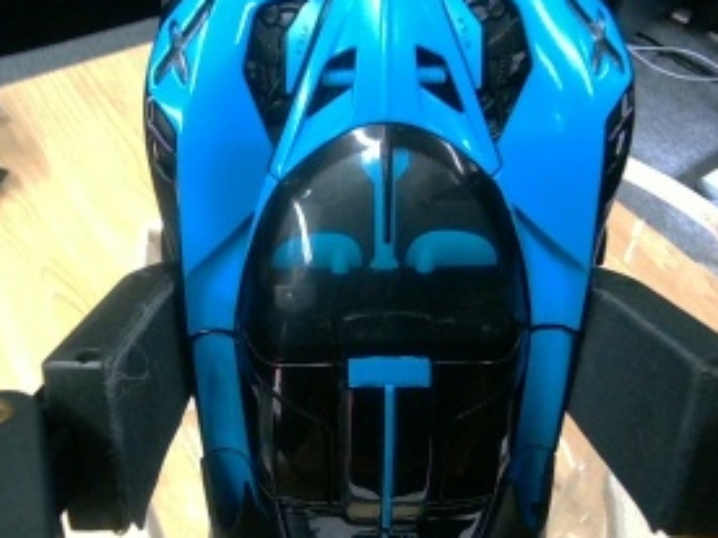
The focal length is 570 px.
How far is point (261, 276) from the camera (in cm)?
8.2
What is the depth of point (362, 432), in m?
0.083
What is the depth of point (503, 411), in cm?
8.4
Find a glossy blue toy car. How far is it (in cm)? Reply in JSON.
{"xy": [388, 97], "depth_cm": 7.6}
